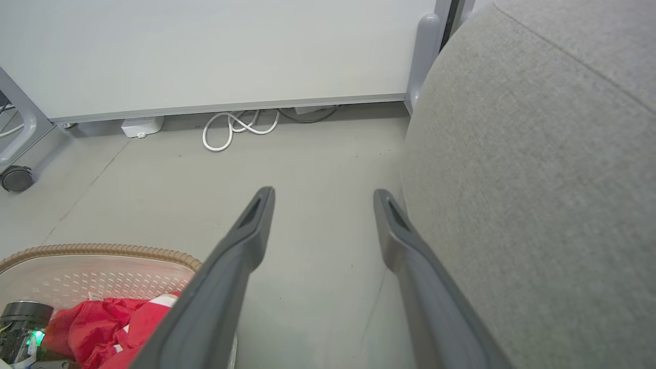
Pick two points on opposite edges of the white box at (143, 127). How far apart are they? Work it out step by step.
Real span ≈ 10.0 cm
Edge pixels: (122, 129), (161, 126)
Span in pixels = √((161 - 122)² + (129 - 126)²) = 39 px
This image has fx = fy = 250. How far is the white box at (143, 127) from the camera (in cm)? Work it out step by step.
Depth = focal length × real span / span in pixels = 250 × 10.0 / 39 = 64.1 cm
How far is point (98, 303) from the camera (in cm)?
29.5
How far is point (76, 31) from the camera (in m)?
0.47
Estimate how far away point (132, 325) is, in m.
0.25
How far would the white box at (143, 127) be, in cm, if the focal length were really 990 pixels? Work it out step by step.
Depth = focal length × real span / span in pixels = 990 × 10.0 / 39 = 253.8 cm
